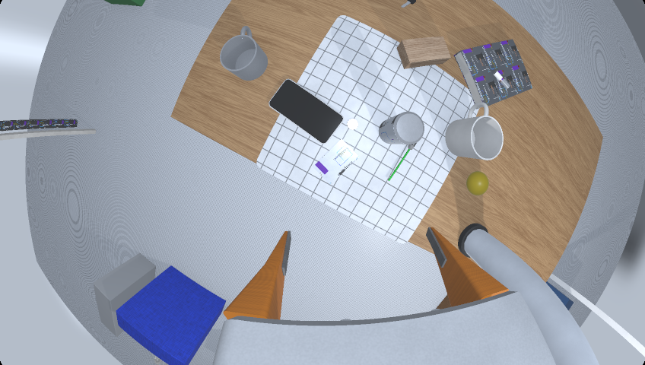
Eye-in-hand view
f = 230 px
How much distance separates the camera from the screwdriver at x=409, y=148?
46cm.
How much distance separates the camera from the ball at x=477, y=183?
42cm.
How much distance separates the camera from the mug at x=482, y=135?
42cm.
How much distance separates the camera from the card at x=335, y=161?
48cm.
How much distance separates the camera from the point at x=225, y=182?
119cm.
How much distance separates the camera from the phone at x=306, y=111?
46cm.
